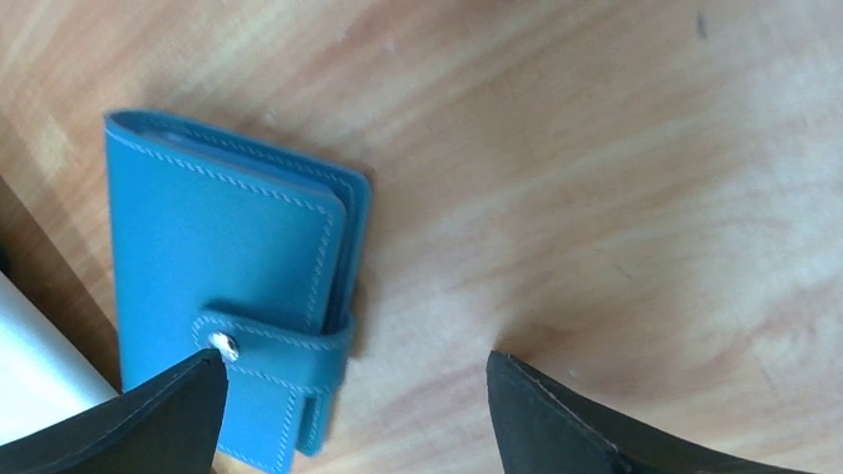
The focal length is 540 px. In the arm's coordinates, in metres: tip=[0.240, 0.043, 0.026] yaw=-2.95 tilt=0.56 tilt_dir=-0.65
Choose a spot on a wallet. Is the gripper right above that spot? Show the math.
Wallet: pixel (240, 213)
Going straight down, the gripper lands at: (342, 361)
Offset right in the picture ≈ -0.024 m
Offset up in the picture ≈ 0.041 m
Picture right, in the arm's axes = (cos(yaw), sin(yaw)) = (cos(-2.95), sin(-2.95)) = (-0.982, -0.190)
Picture up, in the arm's axes = (-sin(yaw), cos(yaw)) = (0.190, -0.982)
Move = offset right × picture right + offset up × picture up = -0.024 × (-0.982, -0.190) + 0.041 × (0.190, -0.982) = (0.031, -0.036) m
New position = tip + move = (0.240, 0.043) + (0.031, -0.036) = (0.271, 0.007) m
Length of the move = √(0.031² + (-0.036)²) = 0.048 m
Lined up (within 0.02 m)? 0.048 ≥ 0.02, so no
